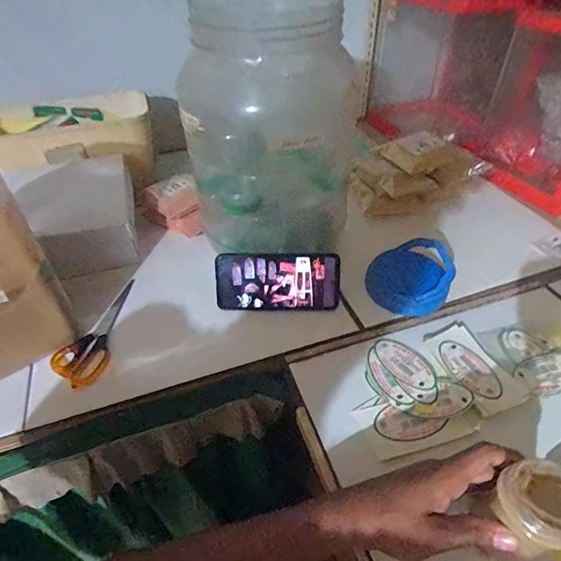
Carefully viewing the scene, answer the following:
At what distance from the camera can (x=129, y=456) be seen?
468 millimetres

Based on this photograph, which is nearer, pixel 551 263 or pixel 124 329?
pixel 124 329

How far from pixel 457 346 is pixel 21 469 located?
0.529 metres

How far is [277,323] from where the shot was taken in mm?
513

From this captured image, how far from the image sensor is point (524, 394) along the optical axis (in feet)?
1.424

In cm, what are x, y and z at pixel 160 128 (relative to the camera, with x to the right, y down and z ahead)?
(-22.0, -27.8, 70.9)

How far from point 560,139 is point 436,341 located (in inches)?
17.67

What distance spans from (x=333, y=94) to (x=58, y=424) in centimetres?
50.2

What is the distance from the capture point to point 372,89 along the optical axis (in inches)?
37.98

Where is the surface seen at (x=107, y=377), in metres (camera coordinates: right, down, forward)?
(-0.207, 0.116, 0.464)

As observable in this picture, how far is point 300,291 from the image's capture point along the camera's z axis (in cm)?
52.1

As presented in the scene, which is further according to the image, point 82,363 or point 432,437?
point 82,363

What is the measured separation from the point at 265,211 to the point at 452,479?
35.5 cm

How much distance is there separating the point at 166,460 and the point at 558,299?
1.854ft

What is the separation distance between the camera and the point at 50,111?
2.421 ft

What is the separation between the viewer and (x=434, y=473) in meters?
0.316

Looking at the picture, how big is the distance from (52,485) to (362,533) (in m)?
0.387

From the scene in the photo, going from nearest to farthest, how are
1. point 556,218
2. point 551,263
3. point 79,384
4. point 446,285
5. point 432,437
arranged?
point 432,437, point 79,384, point 446,285, point 551,263, point 556,218

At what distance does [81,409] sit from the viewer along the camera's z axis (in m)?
0.432

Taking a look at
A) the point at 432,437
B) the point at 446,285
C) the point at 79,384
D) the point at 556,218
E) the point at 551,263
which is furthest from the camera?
the point at 556,218

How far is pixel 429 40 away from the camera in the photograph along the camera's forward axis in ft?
2.875

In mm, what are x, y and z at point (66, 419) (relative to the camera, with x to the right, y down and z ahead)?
(-235, 152, 425)

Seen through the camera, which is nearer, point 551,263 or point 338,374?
point 338,374
